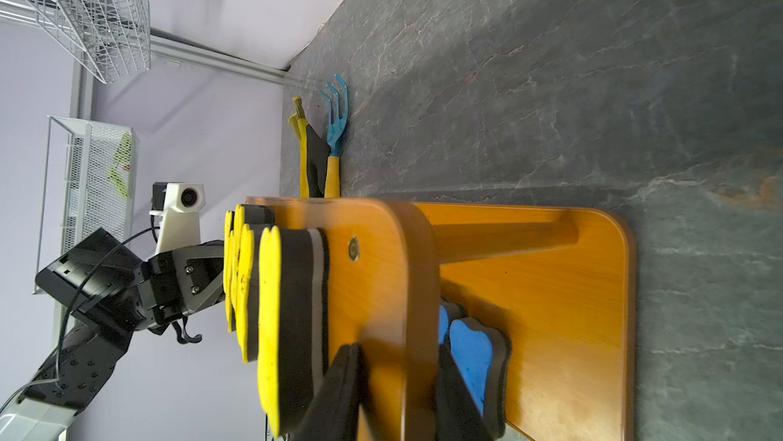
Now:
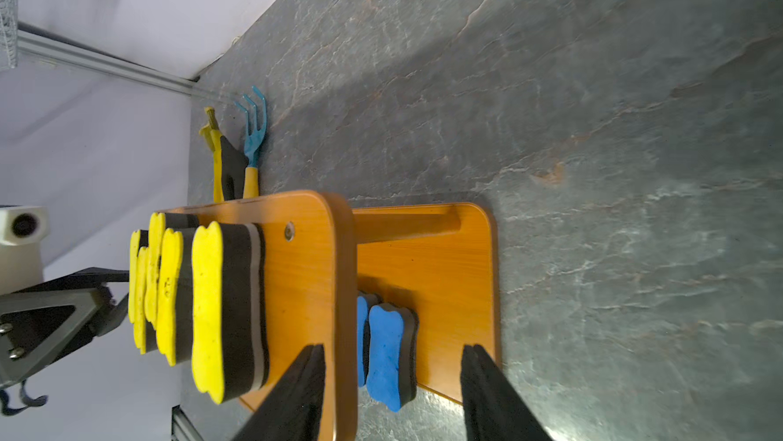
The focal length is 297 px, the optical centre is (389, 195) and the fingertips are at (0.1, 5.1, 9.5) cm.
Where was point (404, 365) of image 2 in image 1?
[491, 397]
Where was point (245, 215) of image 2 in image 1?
[312, 219]
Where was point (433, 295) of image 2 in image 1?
[534, 321]
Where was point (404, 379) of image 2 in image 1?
[491, 413]
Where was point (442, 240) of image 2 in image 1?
[550, 255]
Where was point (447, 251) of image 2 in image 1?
[556, 269]
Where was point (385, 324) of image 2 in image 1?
[469, 345]
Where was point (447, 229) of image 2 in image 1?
[559, 244]
